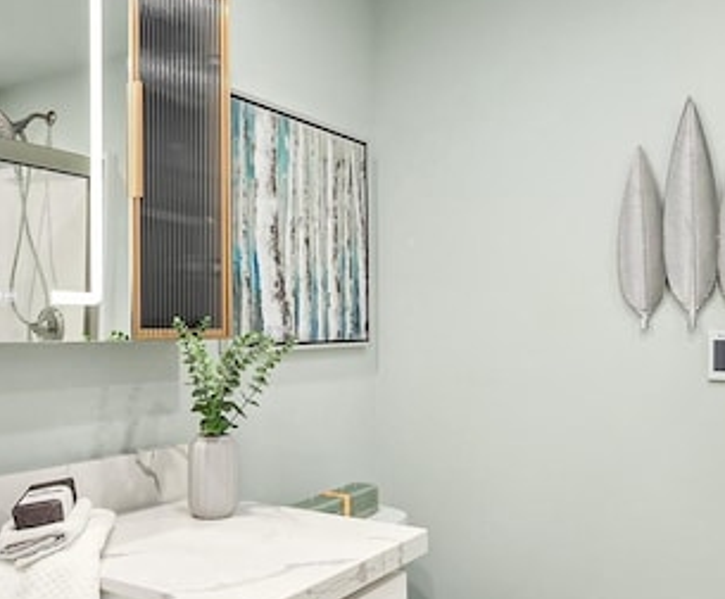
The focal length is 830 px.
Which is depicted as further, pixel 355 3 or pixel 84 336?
pixel 355 3

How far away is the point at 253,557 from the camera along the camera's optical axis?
1.30m

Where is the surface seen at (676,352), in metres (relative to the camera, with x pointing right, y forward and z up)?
(0.80, 2.13, -0.14)

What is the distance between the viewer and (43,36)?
154 cm

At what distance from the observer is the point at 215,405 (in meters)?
1.67

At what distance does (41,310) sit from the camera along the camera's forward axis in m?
1.48

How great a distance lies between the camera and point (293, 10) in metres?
2.35

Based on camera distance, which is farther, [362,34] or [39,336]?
[362,34]

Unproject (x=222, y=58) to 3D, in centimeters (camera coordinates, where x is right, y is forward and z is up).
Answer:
(-31, 191, 52)

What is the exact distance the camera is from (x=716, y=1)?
2168 millimetres

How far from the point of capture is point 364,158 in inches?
104

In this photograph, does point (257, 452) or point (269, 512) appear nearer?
point (269, 512)

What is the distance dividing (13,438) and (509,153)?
1.56m

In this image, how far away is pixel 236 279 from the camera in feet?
6.67

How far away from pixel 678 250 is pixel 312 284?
951mm

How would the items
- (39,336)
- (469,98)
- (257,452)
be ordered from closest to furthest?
(39,336)
(257,452)
(469,98)

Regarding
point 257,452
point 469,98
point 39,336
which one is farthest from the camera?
point 469,98

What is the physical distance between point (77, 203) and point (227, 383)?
1.46ft

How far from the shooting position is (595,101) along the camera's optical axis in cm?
231

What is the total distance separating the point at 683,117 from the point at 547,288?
0.54 m

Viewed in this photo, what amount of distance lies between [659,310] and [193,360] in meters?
1.21

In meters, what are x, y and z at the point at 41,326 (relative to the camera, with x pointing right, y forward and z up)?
(-0.57, 1.48, -0.05)

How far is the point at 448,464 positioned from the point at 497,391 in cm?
28
